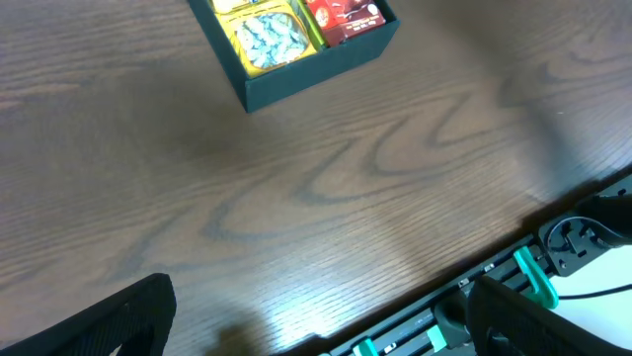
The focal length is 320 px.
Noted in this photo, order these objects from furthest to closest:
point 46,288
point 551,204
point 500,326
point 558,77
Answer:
1. point 558,77
2. point 551,204
3. point 46,288
4. point 500,326

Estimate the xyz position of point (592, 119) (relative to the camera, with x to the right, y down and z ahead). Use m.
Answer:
(0.430, -0.094, 0.498)

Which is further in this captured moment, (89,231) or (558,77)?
(558,77)

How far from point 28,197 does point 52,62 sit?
0.160 meters

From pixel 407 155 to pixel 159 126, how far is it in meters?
0.313

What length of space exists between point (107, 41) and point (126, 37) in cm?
2.3

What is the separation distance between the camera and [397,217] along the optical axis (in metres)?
0.408

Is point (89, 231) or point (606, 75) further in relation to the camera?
point (606, 75)

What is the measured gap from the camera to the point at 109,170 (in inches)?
14.17

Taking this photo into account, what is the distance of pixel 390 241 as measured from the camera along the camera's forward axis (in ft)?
1.312

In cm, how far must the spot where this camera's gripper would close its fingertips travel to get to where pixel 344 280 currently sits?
30.0

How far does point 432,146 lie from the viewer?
43.7 centimetres

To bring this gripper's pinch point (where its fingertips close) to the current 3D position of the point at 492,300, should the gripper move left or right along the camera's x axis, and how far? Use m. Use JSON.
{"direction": "right", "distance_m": 0.046}

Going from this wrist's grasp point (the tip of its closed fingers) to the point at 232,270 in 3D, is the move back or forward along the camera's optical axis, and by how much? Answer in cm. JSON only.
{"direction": "forward", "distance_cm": 26.6}

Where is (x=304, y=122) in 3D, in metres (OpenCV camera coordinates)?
(-0.017, -0.073, 0.412)

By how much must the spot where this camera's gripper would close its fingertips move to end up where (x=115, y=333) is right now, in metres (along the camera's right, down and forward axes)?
(-0.044, 0.000, -0.026)

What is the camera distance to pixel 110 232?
0.347m

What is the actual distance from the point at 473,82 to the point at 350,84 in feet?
0.626

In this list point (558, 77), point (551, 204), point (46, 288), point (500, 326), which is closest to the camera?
point (500, 326)

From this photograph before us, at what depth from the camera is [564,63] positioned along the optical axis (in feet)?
1.677

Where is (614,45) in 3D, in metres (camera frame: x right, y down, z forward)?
(0.503, -0.225, 0.539)

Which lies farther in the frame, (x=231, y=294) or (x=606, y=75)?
(x=606, y=75)

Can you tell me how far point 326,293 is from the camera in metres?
0.374

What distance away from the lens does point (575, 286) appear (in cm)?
43.2

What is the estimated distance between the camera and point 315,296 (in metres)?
0.371

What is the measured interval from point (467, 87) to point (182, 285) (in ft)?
1.512

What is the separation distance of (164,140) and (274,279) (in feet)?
0.679
